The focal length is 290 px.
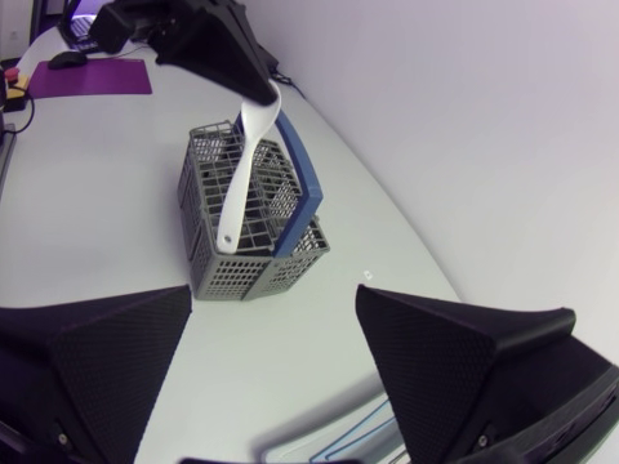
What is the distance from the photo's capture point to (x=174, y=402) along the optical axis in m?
0.26

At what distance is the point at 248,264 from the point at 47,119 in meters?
0.53

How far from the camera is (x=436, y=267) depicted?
0.69 meters

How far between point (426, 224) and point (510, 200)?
0.24 m

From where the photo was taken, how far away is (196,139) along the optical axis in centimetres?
38.4

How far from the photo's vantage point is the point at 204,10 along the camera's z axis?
118 millimetres

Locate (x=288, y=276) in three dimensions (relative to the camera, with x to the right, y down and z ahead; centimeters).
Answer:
(-2.7, 5.7, 37.4)

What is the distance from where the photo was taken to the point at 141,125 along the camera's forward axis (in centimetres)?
50.6

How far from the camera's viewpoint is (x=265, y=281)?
1.168 ft

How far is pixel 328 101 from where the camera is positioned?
36.20 inches

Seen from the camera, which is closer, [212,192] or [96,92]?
[212,192]

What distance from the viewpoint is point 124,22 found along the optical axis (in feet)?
0.27

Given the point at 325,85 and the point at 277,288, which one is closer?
the point at 277,288

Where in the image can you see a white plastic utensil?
(243, 168)

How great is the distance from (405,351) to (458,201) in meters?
0.69

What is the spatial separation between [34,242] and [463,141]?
0.86 m

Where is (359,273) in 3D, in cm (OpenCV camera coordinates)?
(9.4, 7.9, 54.3)

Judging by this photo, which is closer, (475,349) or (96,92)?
(475,349)
